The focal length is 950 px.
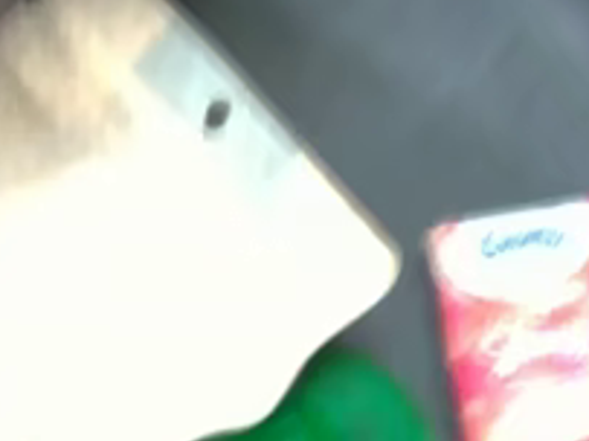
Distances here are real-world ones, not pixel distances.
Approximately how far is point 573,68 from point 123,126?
152 mm

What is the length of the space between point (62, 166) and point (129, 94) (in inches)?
1.10

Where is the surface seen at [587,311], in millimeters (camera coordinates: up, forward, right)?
(-28, 293, 83)

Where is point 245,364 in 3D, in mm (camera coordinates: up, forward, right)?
(-32, 213, -12)

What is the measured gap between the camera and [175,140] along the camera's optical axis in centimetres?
25.4

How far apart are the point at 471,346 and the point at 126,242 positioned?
111 millimetres

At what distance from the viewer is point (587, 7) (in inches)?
12.98

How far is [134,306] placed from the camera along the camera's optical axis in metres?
0.233

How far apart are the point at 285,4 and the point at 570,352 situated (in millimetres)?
142

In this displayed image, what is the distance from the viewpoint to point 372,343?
316 mm

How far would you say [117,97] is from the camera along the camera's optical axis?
269 millimetres

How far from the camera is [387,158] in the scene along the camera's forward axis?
1.059 feet

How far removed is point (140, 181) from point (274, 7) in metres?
0.100

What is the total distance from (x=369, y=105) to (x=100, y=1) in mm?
95

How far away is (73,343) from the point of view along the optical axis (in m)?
0.233

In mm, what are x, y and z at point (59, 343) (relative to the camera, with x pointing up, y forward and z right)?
(-31, 234, -60)

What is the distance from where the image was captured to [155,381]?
0.720ft

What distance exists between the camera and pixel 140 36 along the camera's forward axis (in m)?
0.274
